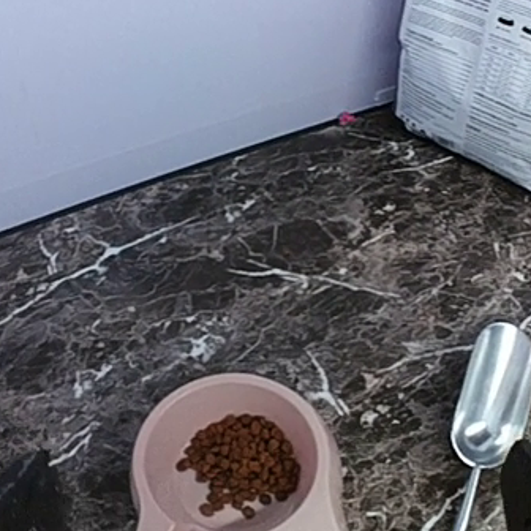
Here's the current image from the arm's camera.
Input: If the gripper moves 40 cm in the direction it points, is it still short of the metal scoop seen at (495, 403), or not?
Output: nope
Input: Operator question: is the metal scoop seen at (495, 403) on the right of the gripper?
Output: yep
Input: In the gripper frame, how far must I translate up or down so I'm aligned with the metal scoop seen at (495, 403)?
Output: down: 20.7 cm
